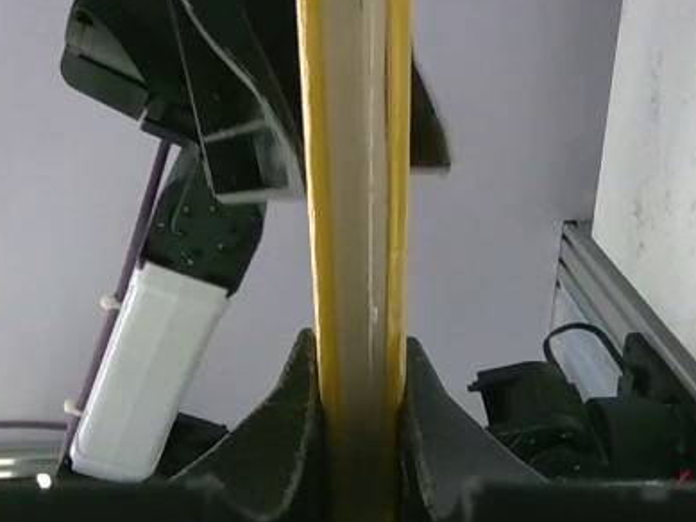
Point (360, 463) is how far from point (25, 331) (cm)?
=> 81.2 cm
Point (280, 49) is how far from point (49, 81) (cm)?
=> 57.0 cm
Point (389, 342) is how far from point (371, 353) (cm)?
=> 0.3 cm
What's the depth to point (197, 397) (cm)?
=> 87.2 cm
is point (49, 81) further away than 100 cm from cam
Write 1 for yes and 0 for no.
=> 0
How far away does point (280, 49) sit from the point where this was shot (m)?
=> 0.215 m
